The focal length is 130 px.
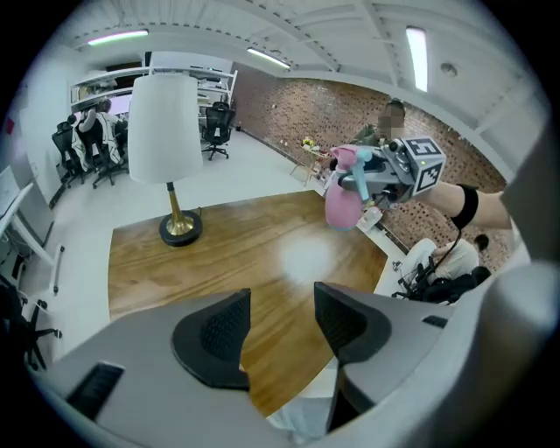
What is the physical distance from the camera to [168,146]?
6.04 inches

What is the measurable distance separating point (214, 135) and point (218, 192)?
3.981ft

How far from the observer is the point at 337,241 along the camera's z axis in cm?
51.8

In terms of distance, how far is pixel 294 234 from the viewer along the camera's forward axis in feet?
1.54

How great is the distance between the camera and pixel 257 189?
2.03 metres

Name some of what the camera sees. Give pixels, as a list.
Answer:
- bottle (343, 196)

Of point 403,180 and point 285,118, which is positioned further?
point 285,118

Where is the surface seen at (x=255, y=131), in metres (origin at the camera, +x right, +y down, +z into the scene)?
(-0.960, -3.186, 4.152)

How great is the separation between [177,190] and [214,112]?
145.9cm

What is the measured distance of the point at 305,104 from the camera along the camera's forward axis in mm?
2725

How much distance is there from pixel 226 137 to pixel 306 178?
1768mm

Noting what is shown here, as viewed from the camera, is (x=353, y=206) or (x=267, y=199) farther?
(x=267, y=199)

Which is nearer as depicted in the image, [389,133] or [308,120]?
[389,133]

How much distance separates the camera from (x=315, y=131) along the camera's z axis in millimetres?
2828

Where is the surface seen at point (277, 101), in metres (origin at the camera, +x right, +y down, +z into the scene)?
(-0.131, -3.589, 3.197)

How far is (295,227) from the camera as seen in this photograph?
50.3 centimetres

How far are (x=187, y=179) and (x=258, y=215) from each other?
6.051 feet

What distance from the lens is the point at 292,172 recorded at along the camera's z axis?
2873mm
